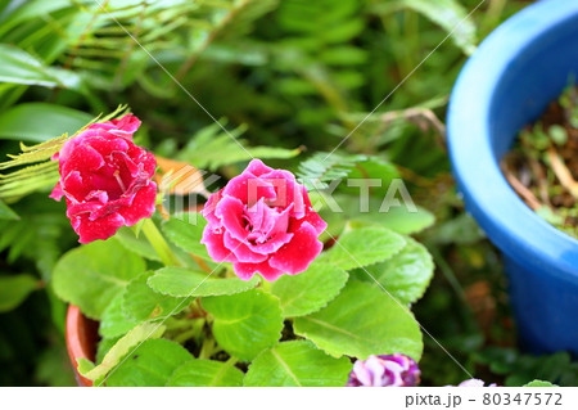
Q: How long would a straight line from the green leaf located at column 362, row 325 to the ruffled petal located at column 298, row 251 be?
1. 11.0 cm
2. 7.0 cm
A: 1.
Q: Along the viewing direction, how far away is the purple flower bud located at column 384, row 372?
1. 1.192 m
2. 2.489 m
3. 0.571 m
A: 3.
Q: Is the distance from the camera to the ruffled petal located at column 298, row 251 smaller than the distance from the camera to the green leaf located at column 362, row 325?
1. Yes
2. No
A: 1.
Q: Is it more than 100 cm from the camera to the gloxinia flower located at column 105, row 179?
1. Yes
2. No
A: 2.
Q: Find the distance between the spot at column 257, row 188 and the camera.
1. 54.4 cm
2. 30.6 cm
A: 1.
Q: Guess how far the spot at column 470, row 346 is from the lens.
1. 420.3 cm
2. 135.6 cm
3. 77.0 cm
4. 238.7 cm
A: 3.
